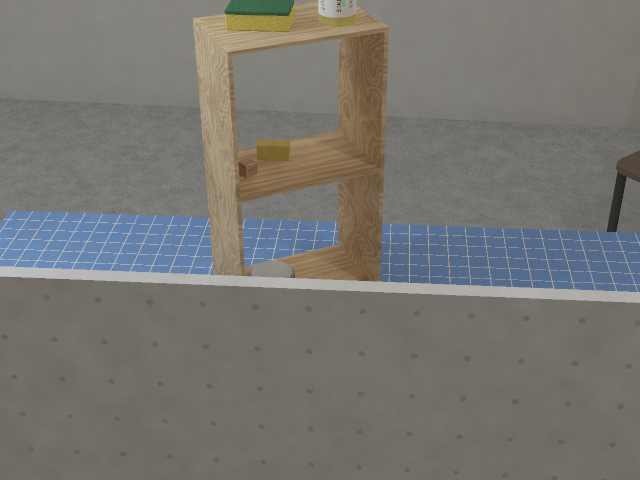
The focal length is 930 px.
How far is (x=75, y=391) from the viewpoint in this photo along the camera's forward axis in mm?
1110

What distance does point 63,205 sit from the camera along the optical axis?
342.7 centimetres

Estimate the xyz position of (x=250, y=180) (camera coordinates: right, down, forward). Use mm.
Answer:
(-118, -101, 1574)

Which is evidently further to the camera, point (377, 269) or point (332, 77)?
point (332, 77)

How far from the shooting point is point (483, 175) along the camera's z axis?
11.832ft

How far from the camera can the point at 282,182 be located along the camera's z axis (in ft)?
5.143

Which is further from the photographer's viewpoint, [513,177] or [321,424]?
[513,177]

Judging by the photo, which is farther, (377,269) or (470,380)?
(377,269)

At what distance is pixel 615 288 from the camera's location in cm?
174.8

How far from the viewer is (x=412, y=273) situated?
179.6cm

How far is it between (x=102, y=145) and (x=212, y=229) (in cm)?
228.7

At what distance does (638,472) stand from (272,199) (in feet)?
8.050

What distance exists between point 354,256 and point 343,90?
1.083 feet

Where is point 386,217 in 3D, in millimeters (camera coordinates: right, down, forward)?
(240, -81, 3336)

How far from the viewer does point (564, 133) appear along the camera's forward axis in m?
3.926

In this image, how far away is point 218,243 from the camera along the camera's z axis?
1.696 meters

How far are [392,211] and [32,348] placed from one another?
93.72 inches
